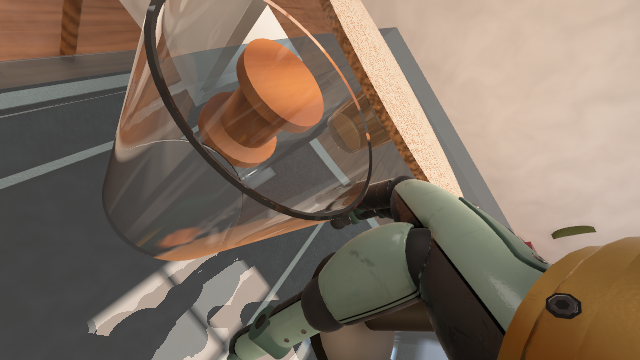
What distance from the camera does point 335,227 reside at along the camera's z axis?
184 mm

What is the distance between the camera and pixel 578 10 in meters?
2.014

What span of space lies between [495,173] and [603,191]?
92.3 cm

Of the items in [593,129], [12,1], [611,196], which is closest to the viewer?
[12,1]

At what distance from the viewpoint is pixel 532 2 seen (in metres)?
2.102

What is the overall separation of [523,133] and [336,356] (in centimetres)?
323.4

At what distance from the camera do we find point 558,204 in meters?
2.739

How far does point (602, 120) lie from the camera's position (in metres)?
2.263

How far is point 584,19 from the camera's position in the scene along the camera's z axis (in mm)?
2023

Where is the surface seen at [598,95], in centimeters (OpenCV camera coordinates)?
(243.7, -73.9, 219.7)

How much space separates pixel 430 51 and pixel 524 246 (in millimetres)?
3047

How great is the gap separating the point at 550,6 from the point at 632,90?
0.984 metres

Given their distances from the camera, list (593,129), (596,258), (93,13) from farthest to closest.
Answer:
(593,129)
(93,13)
(596,258)

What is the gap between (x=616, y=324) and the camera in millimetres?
29

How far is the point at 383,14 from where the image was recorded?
260.0 centimetres

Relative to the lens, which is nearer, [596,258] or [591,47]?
[596,258]

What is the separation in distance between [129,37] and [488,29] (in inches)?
109.03

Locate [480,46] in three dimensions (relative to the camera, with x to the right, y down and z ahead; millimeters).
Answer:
(1524, -1268, 2385)

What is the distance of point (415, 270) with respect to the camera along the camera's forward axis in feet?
0.232

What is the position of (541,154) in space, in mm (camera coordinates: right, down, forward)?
(2282, -263, 2587)

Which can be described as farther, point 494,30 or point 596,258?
point 494,30

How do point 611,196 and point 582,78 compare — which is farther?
point 611,196

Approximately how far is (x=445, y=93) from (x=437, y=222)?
3.083 meters
